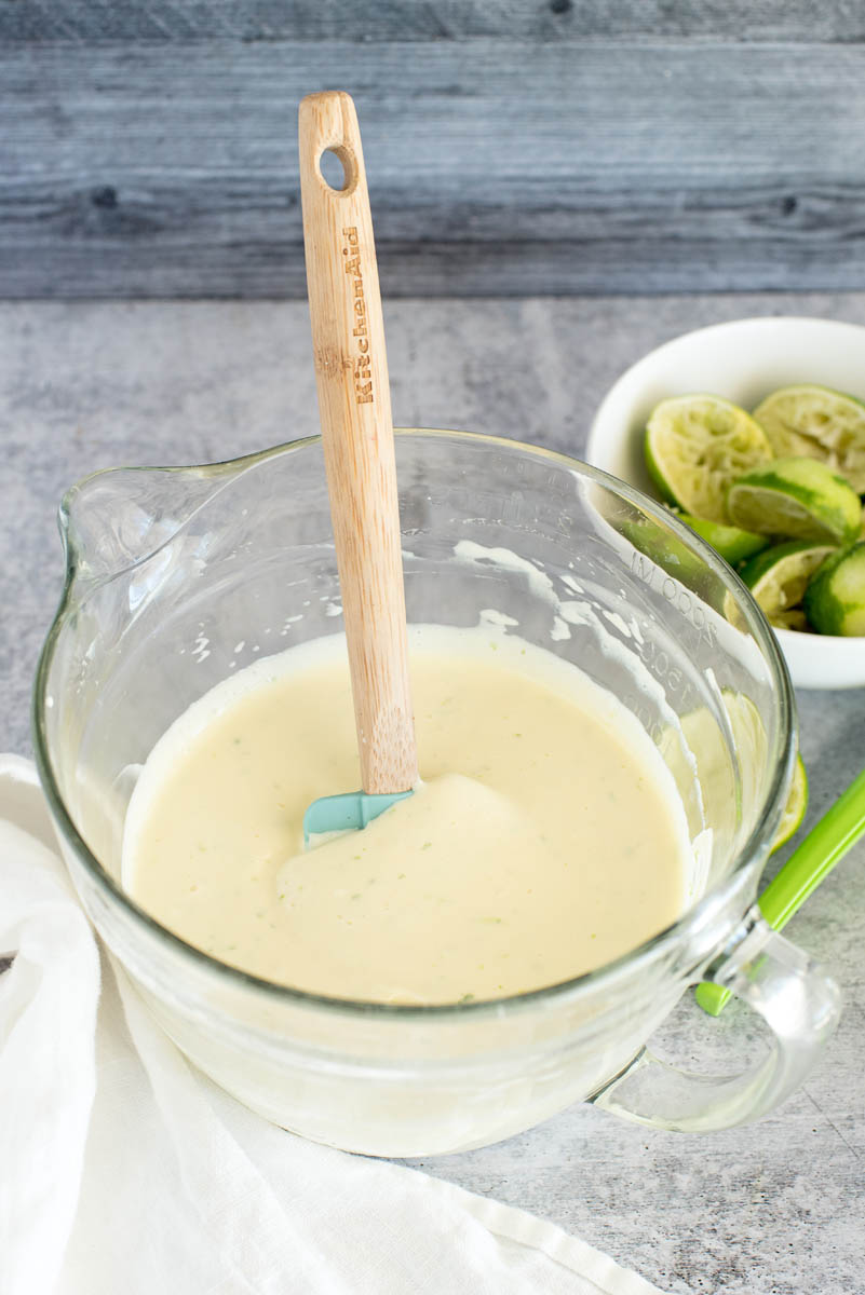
Question: Please compare the green lime at pixel x=701, y=451 and the glass bowl handle at pixel x=762, y=1081 and say which is nearer to the camera.
A: the glass bowl handle
B: the green lime
Answer: A

Question: Is the green lime at pixel x=701, y=451 small enough across to fit a 0.083 m opening?
A: Yes
B: No
Answer: A

Question: camera to the spatula at pixel x=356, y=464 distance pls
A: 0.908 m
B: 1.497 m
C: 0.551 m
D: 0.334 m
Answer: C

